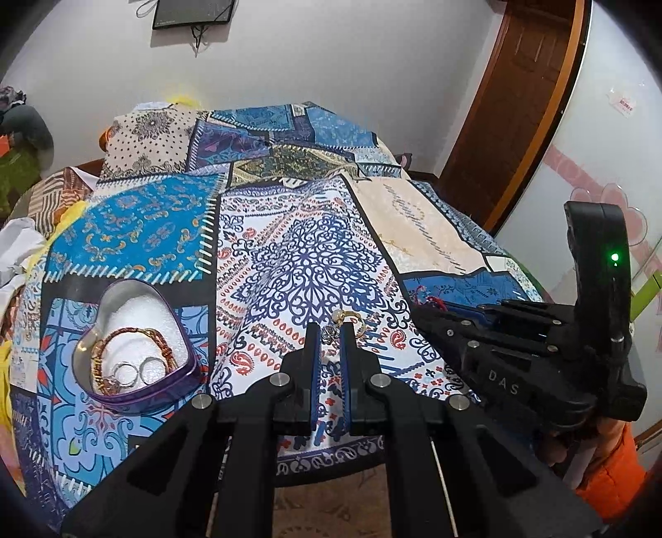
I need to know which is nearer the camera, the heart-shaped purple tin @ [187, 375] or point [237, 153].
A. point [237, 153] B. the heart-shaped purple tin @ [187, 375]
B
Which is closer: point [382, 359], the brown door @ [509, 116]?
A. the brown door @ [509, 116] B. point [382, 359]
B
Please report the distance between the lens and point [219, 286].
A. 46.7 centimeters B. 21.7 centimeters
B
From this vantage point, how far off is point [143, 310]?
A. 10.0 centimeters B. 4.2 centimeters C. 15.5 centimeters D. 6.5 centimeters
C
Point [471, 88] is how far from the camera?
A. 420.2 centimeters B. 703.7 centimeters C. 250.9 centimeters D. 149.8 centimeters
D
how far apart the brown door @ [509, 116] and the heart-shaped purple tin @ [187, 375]
A. 70.4 centimeters B. 212.9 centimeters C. 122.4 centimeters D. 40.5 centimeters
B
Depth of point [242, 111] from the viewer?
A. 43.0 centimeters B. 65.3 centimeters
B
What's the distance from my viewpoint to point [506, 81]?
A. 118.6 centimeters B. 167.0 centimeters
A
